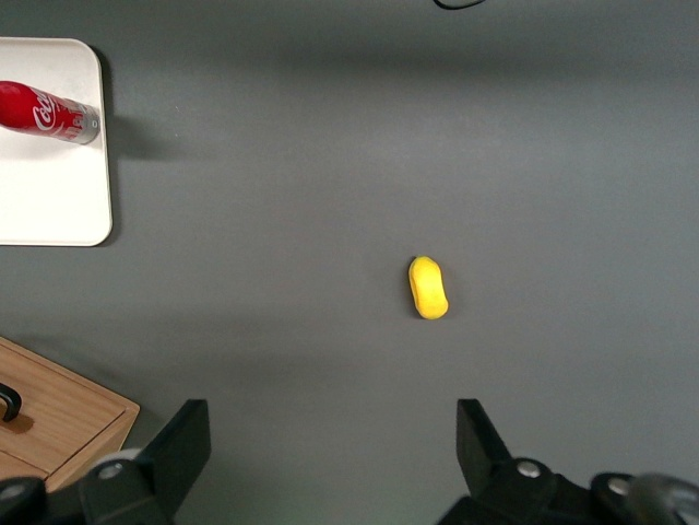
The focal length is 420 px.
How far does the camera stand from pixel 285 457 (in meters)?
0.631

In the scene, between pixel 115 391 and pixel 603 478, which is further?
pixel 115 391

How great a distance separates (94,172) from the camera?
0.566m

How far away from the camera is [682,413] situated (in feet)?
2.057

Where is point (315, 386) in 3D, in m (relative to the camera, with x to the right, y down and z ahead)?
(-0.058, 0.180, 0.614)

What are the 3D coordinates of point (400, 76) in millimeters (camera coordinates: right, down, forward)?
(60, -246, 551)

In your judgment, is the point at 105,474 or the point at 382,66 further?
the point at 382,66

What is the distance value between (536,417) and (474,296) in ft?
0.693

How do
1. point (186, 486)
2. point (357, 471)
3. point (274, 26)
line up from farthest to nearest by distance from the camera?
point (357, 471) > point (274, 26) > point (186, 486)

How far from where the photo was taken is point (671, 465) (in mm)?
640

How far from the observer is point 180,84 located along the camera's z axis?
1.806ft

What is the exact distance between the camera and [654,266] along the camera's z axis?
0.592 meters

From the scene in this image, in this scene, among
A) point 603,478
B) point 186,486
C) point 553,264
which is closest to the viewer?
point 603,478

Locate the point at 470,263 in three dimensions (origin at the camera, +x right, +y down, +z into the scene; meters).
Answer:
(0.162, 0.000, 0.589)

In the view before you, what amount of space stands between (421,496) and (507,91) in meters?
0.601

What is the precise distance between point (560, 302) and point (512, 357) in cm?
10.4

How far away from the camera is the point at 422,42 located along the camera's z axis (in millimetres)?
545

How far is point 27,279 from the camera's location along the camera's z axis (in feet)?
1.927

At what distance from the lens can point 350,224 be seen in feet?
1.901

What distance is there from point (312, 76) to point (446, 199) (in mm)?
241

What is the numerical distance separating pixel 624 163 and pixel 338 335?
461mm

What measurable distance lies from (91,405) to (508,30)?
0.749 metres
